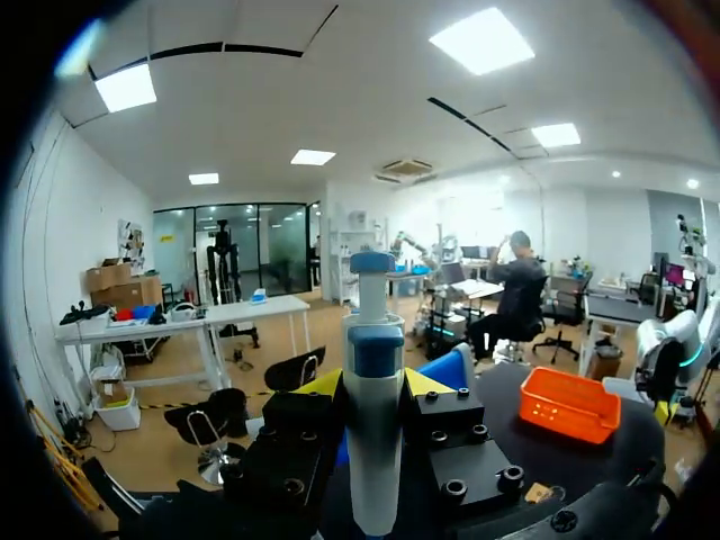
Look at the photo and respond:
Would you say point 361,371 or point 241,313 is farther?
point 241,313

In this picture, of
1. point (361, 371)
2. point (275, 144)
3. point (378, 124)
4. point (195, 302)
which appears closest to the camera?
point (361, 371)

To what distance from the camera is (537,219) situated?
162.98 inches

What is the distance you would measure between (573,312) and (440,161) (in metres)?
3.10

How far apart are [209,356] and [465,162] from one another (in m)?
4.39

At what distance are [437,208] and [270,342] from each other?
529.2 centimetres

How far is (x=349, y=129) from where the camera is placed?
8.223ft

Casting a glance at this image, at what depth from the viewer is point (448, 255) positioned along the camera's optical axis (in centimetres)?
377.9

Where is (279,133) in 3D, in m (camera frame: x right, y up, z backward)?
(-1.138, 1.831, -2.370)

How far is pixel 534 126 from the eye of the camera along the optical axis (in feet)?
6.16

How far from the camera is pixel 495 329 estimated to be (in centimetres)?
181.5

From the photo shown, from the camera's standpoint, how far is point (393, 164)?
3805 mm

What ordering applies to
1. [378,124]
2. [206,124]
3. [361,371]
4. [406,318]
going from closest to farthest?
1. [361,371]
2. [206,124]
3. [378,124]
4. [406,318]

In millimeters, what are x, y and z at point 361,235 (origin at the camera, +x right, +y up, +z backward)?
(-215, 965, -4937)

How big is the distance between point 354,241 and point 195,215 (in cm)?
380.3

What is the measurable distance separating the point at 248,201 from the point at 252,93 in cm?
383.2

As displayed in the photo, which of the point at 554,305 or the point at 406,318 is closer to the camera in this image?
the point at 554,305

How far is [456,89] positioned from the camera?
5.119 ft

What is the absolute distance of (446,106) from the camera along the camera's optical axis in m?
1.86

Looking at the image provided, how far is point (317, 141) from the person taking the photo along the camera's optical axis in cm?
275.5

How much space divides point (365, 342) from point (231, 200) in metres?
5.87

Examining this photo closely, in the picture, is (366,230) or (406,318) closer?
(406,318)

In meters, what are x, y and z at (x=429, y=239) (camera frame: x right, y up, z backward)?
(1.487, 1.114, -6.041)
